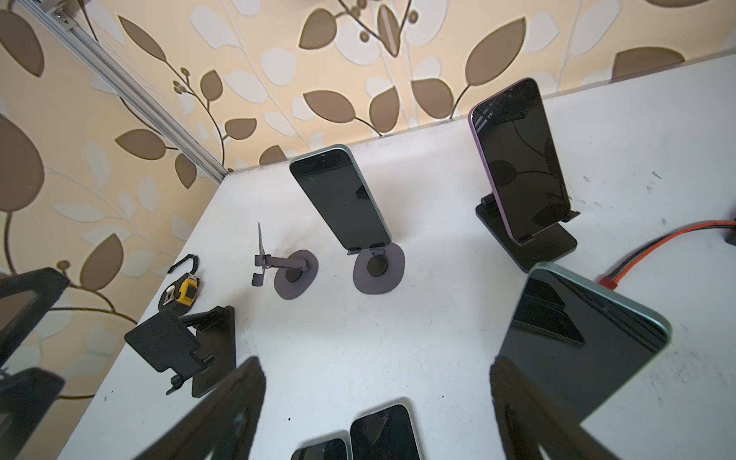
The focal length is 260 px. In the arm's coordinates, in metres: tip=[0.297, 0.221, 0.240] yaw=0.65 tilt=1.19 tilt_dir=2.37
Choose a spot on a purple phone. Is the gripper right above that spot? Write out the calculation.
Purple phone: at (510, 127)
Spot straight below the gripper: (454, 420)
Error right in the picture ~ 0.115 m
Error up in the picture ~ 0.209 m
Picture right, in the arm's axes = (cos(yaw), sin(yaw)) = (cos(0.65), sin(0.65)) = (0.796, 0.605)
Picture up, in the arm's axes = (-sin(yaw), cos(yaw)) = (-0.605, 0.796)
Move = error right * picture right + error up * picture up = 0.115 * (0.796, 0.605) + 0.209 * (-0.605, 0.796) = (-0.035, 0.236) m
New position = tip + move = (0.297, 0.221) + (-0.035, 0.236) = (0.262, 0.457) m
Distance to move = sqrt((-0.035)**2 + 0.236**2) = 0.239 m
Lined up (within 0.02 m)? 0.239 >= 0.02, so no
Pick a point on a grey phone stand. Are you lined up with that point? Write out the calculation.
Grey phone stand: at (297, 267)
Spot straight below the gripper: (454, 420)
Error right in the picture ~ -0.211 m
Error up in the picture ~ 0.198 m
Picture right, in the arm's axes = (cos(yaw), sin(yaw)) = (cos(0.65), sin(0.65)) = (0.796, 0.605)
Picture up, in the arm's axes = (-sin(yaw), cos(yaw)) = (-0.605, 0.796)
Move = error right * picture right + error up * picture up = -0.211 * (0.796, 0.605) + 0.198 * (-0.605, 0.796) = (-0.288, 0.030) m
New position = tip + move = (0.297, 0.221) + (-0.288, 0.030) = (0.009, 0.251) m
Distance to move = sqrt((-0.288)**2 + 0.030**2) = 0.290 m
Lined up (within 0.02 m)? 0.290 >= 0.02, so no
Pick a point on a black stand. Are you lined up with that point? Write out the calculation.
Black stand: at (162, 339)
Spot straight below the gripper: (454, 420)
Error right in the picture ~ -0.352 m
Error up in the picture ~ 0.088 m
Picture right, in the arm's axes = (cos(yaw), sin(yaw)) = (cos(0.65), sin(0.65)) = (0.796, 0.605)
Picture up, in the arm's axes = (-sin(yaw), cos(yaw)) = (-0.605, 0.796)
Move = error right * picture right + error up * picture up = -0.352 * (0.796, 0.605) + 0.088 * (-0.605, 0.796) = (-0.333, -0.143) m
New position = tip + move = (0.297, 0.221) + (-0.333, -0.143) = (-0.036, 0.078) m
Distance to move = sqrt((-0.333)**2 + (-0.143)**2) = 0.362 m
Lined up (within 0.02 m)? 0.362 >= 0.02, so no
